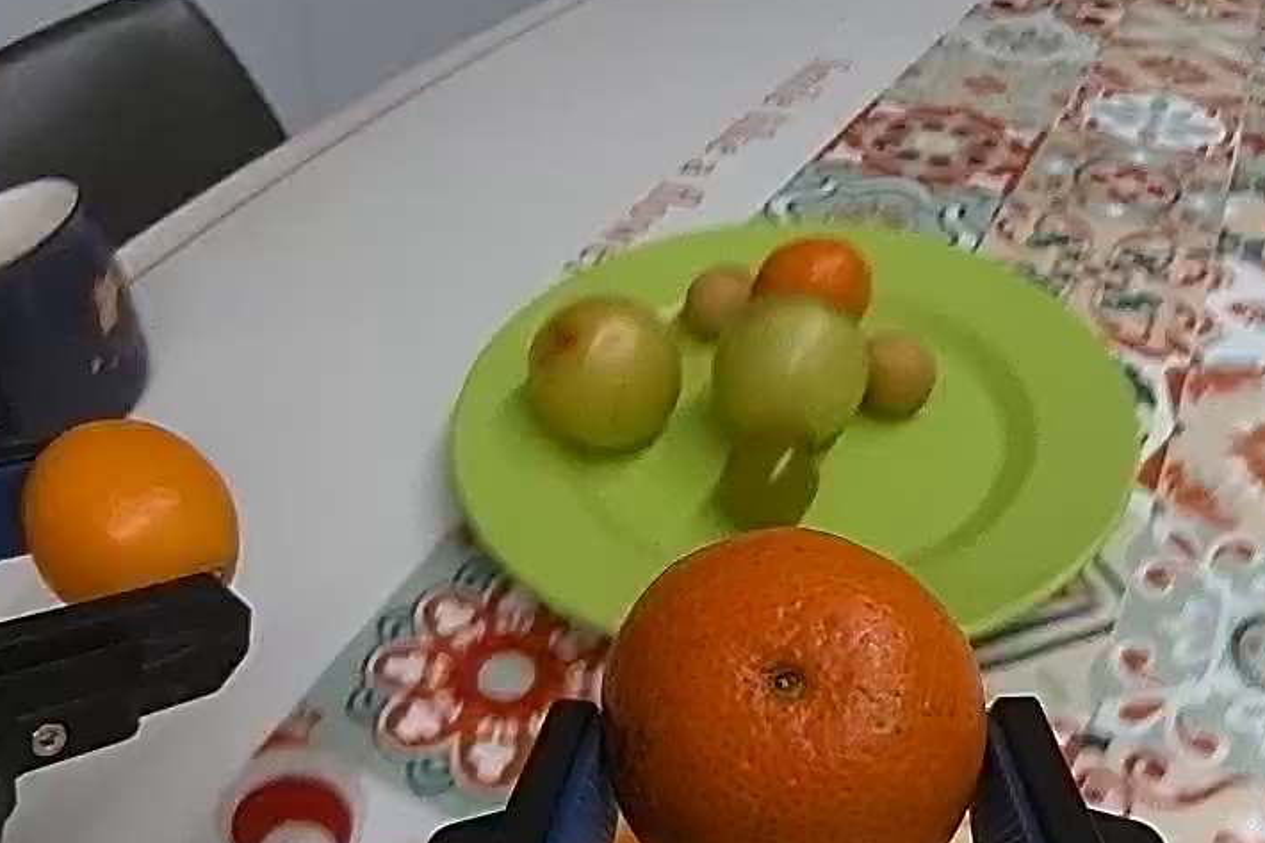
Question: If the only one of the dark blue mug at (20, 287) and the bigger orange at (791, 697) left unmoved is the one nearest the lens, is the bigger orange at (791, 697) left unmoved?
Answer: yes

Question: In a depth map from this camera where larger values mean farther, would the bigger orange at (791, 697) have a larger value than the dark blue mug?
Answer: no

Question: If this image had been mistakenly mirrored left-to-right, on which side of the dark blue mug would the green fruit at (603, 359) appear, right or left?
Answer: left

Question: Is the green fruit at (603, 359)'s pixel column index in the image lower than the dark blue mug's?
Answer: no

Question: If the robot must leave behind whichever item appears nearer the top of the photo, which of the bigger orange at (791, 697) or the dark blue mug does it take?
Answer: the bigger orange

